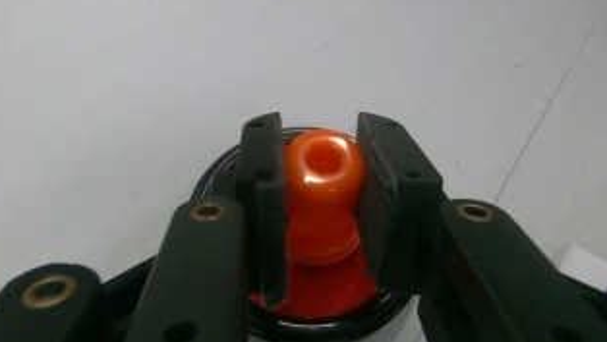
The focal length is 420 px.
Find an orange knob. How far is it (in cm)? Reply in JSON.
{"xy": [321, 155], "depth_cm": 9.5}
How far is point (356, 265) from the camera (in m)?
0.10
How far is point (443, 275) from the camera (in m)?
0.07
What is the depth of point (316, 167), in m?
0.10
